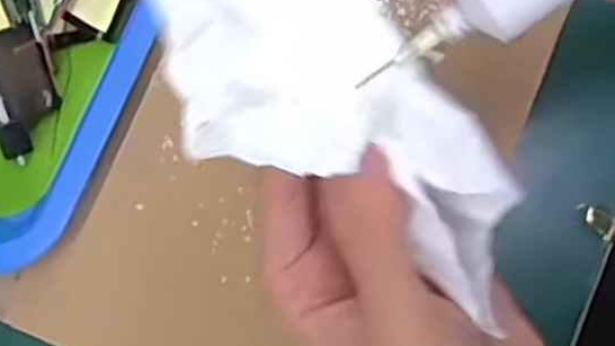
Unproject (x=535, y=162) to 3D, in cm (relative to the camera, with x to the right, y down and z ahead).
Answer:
(11.3, -0.5, 41.4)

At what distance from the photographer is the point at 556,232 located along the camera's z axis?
408mm

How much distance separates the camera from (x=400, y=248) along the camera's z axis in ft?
0.795

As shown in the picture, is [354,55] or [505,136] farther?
[505,136]

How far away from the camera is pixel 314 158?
206 mm

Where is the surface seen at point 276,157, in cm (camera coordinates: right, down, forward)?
(-0.8, -0.4, 20.6)

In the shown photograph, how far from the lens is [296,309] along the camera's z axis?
26.9 cm

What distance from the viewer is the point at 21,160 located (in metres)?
0.388

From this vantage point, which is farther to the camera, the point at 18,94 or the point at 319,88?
the point at 18,94

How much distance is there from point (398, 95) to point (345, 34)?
2.2 centimetres

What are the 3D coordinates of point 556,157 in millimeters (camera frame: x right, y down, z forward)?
(123, -8, 413)

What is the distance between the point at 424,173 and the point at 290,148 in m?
0.046

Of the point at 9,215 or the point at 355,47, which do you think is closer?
the point at 355,47

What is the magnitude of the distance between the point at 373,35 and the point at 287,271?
85mm

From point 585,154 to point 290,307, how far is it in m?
0.207

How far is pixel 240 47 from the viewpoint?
23.1 centimetres

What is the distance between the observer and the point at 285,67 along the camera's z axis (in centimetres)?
23.0

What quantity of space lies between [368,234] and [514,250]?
185 mm

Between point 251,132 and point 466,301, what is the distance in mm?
86

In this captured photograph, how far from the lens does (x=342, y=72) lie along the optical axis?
22.8 centimetres

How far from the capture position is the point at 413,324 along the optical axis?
0.241m
